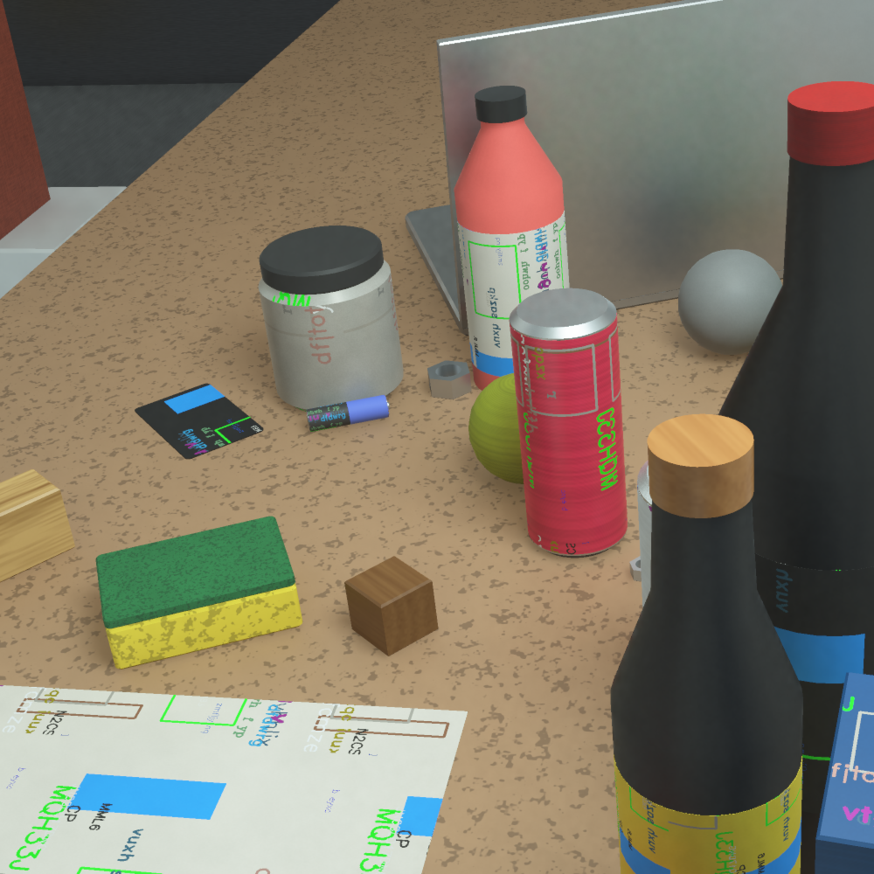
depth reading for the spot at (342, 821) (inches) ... 25.3
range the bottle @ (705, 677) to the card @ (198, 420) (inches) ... 22.6
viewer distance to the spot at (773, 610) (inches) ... 20.8
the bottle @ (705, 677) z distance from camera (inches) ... 17.7
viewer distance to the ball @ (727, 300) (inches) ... 36.6
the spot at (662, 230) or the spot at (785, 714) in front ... spot at (785, 714)
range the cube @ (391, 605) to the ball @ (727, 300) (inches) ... 13.0
